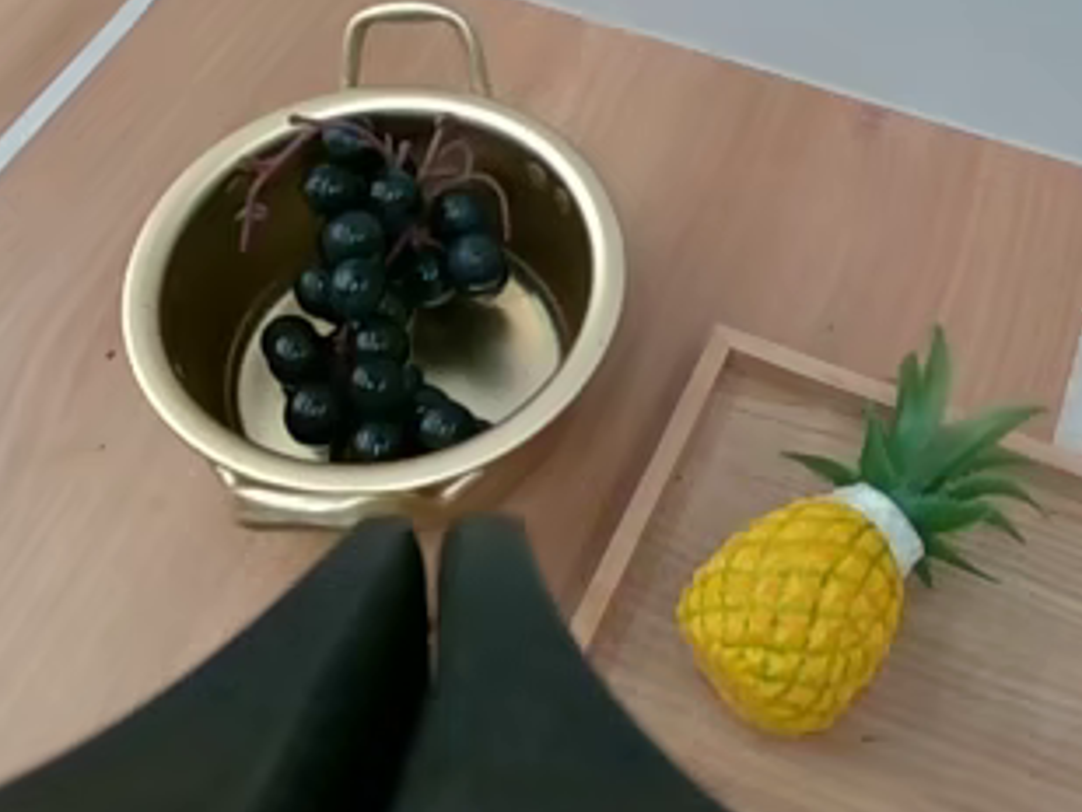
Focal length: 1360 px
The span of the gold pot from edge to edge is 16.3 centimeters.
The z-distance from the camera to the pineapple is 38.0 centimeters.
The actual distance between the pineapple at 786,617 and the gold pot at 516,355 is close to 15.5 centimeters.
